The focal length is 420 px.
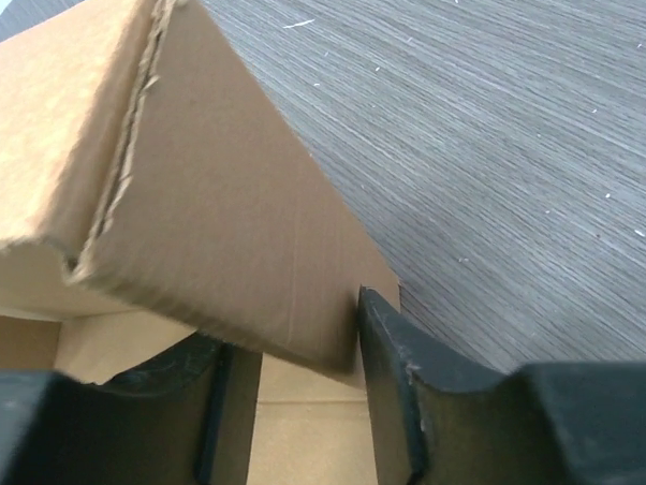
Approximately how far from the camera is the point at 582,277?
193mm

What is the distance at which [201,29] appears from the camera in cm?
8.1

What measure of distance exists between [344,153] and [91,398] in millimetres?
235

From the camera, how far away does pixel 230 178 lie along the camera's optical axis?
0.084 metres

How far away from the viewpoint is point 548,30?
23.6cm

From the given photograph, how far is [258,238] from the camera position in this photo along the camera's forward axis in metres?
0.090

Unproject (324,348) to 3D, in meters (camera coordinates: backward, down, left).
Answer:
(-0.117, 0.029, 0.000)

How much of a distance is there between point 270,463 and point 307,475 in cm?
2.2

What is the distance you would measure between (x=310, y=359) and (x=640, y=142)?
195mm

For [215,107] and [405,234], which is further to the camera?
[405,234]

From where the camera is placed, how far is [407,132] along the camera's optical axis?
0.250m

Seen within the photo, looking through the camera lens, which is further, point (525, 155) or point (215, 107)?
point (525, 155)

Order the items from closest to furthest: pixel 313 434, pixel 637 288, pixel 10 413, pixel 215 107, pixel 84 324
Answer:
1. pixel 10 413
2. pixel 215 107
3. pixel 637 288
4. pixel 313 434
5. pixel 84 324

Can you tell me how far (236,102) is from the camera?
90 millimetres

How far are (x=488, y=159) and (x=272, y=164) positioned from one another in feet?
0.535

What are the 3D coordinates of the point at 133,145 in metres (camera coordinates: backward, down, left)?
(-0.062, -0.014, 0.028)

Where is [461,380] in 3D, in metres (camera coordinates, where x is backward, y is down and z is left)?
(-0.069, 0.023, -0.023)

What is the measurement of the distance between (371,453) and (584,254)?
0.449 ft

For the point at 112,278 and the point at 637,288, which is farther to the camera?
the point at 637,288

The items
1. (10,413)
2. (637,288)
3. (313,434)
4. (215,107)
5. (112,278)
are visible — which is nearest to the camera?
(10,413)

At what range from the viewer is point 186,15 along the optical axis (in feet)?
0.255

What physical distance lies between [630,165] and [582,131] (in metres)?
0.028

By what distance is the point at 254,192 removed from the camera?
0.092 m
